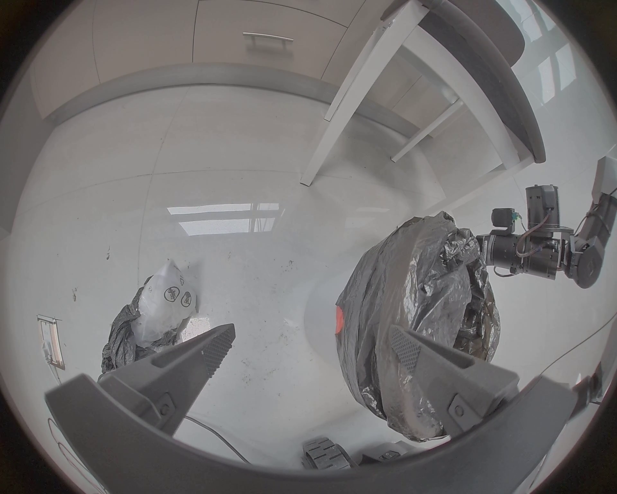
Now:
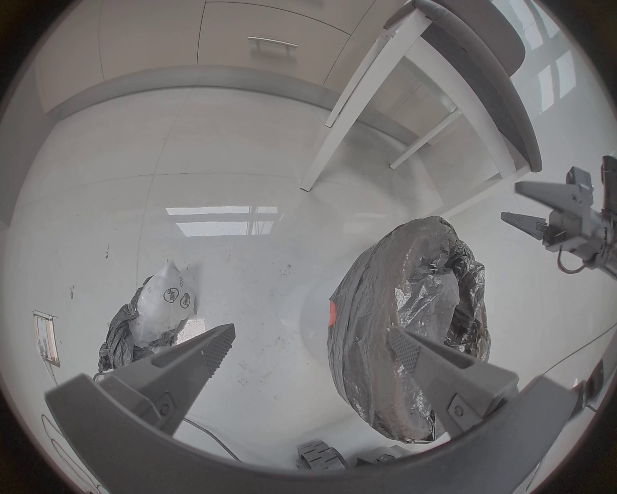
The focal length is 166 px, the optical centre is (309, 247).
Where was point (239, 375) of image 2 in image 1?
[242, 373]
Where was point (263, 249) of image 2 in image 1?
[263, 246]
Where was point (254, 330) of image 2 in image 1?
[256, 327]
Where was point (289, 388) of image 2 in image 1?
[292, 385]
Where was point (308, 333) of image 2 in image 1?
[311, 330]
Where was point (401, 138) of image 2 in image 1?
[402, 130]
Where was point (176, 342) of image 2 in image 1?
[179, 341]
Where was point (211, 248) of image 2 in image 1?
[212, 245]
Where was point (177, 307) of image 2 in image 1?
[178, 306]
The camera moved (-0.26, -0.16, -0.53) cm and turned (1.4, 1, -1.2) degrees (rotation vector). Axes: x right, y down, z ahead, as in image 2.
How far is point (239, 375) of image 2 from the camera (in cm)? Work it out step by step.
Match in image 1: (242, 373)
Lens distortion: too large to triangulate
Depth by eye: about 23.8 cm
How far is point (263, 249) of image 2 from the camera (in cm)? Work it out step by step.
Match in image 1: (263, 246)
Lens distortion: small
Corrected for the turn = (263, 246) rotated by (-1.4, -1, 1.2) degrees = (260, 249)
Disparity in x = 260 - 263 = -3 px, too small to triangulate
Depth by eye: about 33.2 cm
